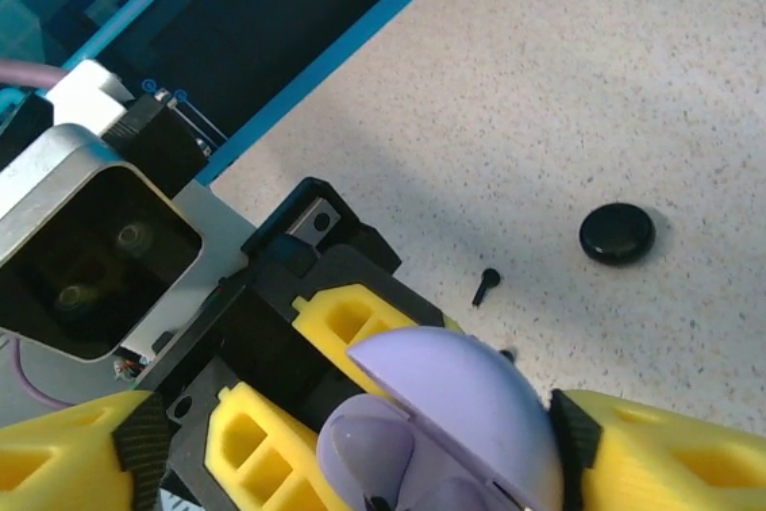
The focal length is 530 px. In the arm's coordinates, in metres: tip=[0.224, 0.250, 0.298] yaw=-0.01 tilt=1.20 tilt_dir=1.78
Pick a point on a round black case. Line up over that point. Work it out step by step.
Round black case: at (615, 233)
Going straight down, the gripper lands at: (363, 422)
Gap right in the image ≈ 0.060 m
Gap up in the image ≈ 0.194 m
Image right, in the arm's axes = (cos(yaw), sin(yaw)) = (cos(-0.01), sin(-0.01)) = (1.000, -0.010)
Image up, in the arm's axes = (-sin(yaw), cos(yaw)) = (0.010, 1.000)
Move = gap right × image right + gap up × image up = 0.060 × (1.000, -0.010) + 0.194 × (0.010, 1.000) = (0.062, 0.193) m
New position = tip + move = (0.224, 0.250) + (0.062, 0.193) = (0.286, 0.443) m
Length of the move = √(0.062² + 0.193²) = 0.203 m
Lined up already (within 0.02 m)? 0.203 ≥ 0.02, so no
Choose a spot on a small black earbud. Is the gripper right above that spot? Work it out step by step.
Small black earbud: at (487, 285)
Going straight down, the gripper lands at: (363, 422)
Gap right in the image ≈ -0.039 m (measured parallel to the ground, though from here the point appears right of the landing spot)
Gap up in the image ≈ 0.191 m
Image right, in the arm's axes = (cos(yaw), sin(yaw)) = (cos(-0.01), sin(-0.01)) = (1.000, -0.010)
Image up, in the arm's axes = (-sin(yaw), cos(yaw)) = (0.010, 1.000)
Move = gap right × image right + gap up × image up = -0.039 × (1.000, -0.010) + 0.191 × (0.010, 1.000) = (-0.037, 0.191) m
New position = tip + move = (0.224, 0.250) + (-0.037, 0.191) = (0.187, 0.441) m
Length of the move = √((-0.037)² + 0.191²) = 0.195 m
Lined up (within 0.02 m)? 0.195 ≥ 0.02, so no
